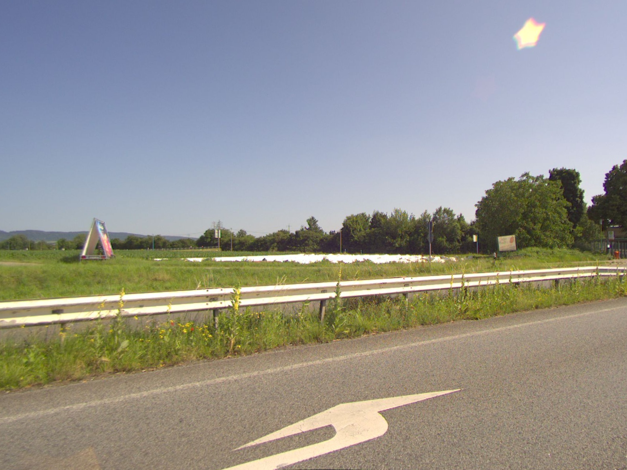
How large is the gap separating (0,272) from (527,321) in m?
18.5

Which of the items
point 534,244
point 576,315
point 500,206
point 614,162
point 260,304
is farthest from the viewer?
point 614,162

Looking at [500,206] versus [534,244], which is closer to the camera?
[534,244]

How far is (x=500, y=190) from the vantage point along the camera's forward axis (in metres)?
46.6

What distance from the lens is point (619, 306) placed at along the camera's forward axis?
8228mm

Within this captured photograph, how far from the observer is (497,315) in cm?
743

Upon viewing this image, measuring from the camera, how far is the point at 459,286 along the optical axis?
25.2ft

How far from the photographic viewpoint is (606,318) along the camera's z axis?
7035 millimetres

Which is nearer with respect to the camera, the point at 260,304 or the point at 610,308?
the point at 260,304

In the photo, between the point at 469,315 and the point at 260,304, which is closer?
the point at 260,304

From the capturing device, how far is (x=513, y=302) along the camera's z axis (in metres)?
8.42

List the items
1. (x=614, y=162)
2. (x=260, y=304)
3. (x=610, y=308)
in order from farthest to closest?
(x=614, y=162) → (x=610, y=308) → (x=260, y=304)

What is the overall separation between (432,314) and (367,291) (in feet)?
4.18

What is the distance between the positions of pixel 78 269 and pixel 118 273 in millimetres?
1552

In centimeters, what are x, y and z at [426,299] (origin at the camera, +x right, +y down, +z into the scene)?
(257, 139, 862)

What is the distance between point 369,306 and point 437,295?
238 cm

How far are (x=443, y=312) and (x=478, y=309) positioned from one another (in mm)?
951

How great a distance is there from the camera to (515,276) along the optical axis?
32.4 ft

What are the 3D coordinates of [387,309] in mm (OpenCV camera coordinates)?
(1401, 1339, 7182)

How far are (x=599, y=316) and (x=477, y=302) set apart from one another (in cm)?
224

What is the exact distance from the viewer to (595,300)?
30.0ft

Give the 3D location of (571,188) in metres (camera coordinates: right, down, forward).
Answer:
(37.33, -6.48, 54.32)

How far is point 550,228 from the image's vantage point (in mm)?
44669
